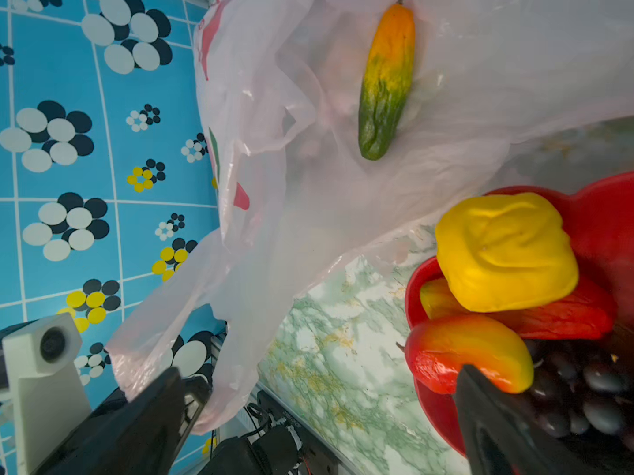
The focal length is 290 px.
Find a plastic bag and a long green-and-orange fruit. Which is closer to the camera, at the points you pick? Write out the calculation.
Plastic bag: pixel (557, 43), depth ≈ 21.5 cm
Long green-and-orange fruit: pixel (387, 81), depth ≈ 26.3 cm
Compare the depths: 21.5 < 26.3
Closer to the camera: plastic bag
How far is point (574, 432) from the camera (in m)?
0.191
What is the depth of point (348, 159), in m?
0.355
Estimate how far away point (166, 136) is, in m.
0.601
